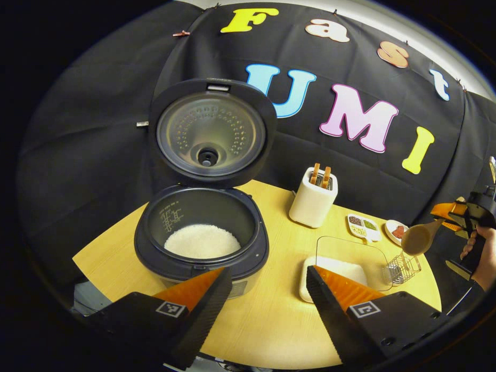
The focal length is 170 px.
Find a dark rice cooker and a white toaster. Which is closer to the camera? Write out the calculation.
Dark rice cooker: pixel (201, 252), depth ≈ 32.5 cm
White toaster: pixel (313, 196), depth ≈ 51.9 cm
Depths: 32.5 < 51.9
Closer: dark rice cooker
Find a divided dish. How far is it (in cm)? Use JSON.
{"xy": [364, 225], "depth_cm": 64.6}
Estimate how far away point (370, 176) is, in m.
0.75
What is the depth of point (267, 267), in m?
0.39
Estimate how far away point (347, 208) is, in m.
0.84
